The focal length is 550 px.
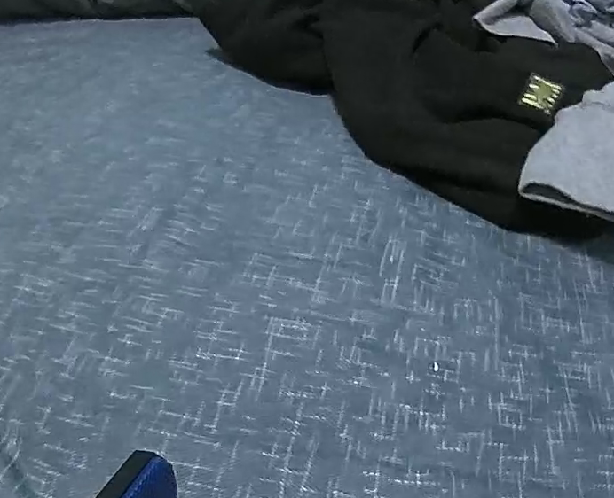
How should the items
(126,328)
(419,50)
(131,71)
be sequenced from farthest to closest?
(131,71) > (419,50) > (126,328)

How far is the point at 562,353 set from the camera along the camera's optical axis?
0.245m

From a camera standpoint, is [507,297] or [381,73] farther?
[381,73]

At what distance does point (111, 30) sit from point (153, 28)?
0.162 feet

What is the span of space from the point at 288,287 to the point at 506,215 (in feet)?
0.457

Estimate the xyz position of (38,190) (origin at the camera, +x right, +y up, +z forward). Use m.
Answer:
(-0.179, 0.041, 0.329)

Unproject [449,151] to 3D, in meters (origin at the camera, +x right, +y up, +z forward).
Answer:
(0.087, 0.062, 0.330)

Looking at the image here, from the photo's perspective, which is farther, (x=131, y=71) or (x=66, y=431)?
(x=131, y=71)

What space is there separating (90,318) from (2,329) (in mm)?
49

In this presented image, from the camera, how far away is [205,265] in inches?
10.97

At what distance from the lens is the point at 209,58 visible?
1.630 ft

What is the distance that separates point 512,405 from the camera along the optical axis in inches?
8.69

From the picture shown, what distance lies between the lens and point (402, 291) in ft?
0.885

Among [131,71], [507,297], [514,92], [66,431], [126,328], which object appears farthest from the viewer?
[131,71]

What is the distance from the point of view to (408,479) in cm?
19.3

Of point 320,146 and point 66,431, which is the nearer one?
point 66,431

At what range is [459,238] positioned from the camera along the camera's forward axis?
0.304 m

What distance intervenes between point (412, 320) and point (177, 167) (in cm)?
18.6

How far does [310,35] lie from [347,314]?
264 mm

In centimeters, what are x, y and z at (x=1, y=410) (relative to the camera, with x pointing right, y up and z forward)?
(-13.7, -6.6, 20.5)

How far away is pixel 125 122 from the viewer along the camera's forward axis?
1.300 ft

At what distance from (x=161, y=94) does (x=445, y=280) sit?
290mm

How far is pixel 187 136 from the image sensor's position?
381 mm
